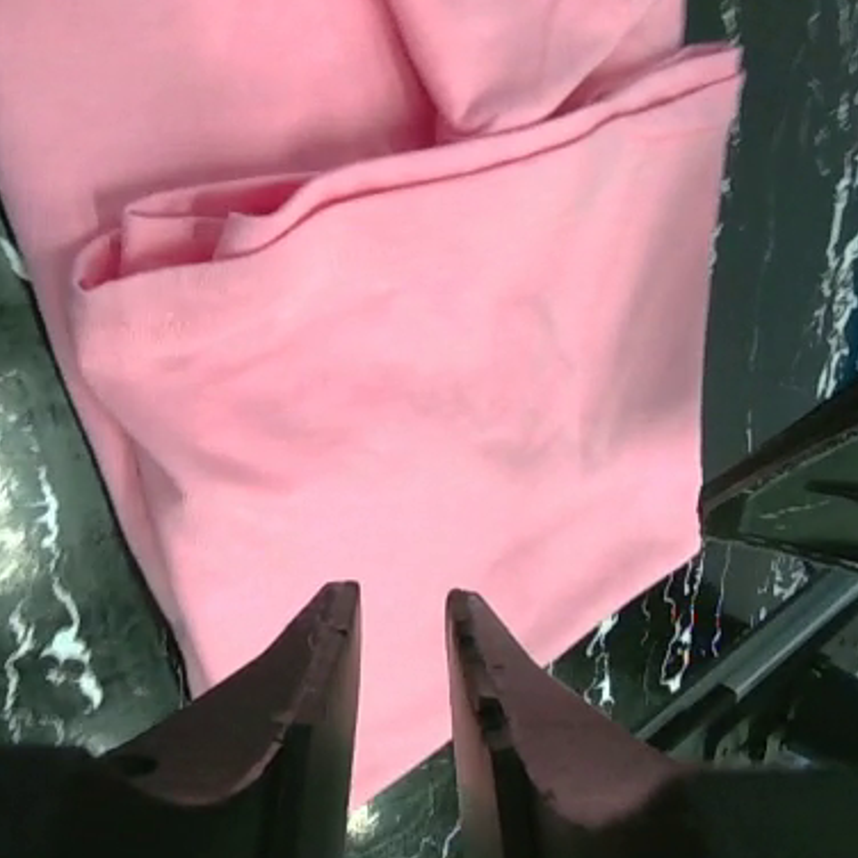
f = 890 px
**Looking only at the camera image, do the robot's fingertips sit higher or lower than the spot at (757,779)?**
higher

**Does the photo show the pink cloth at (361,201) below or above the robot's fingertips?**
above

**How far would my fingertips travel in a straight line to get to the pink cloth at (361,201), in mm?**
103

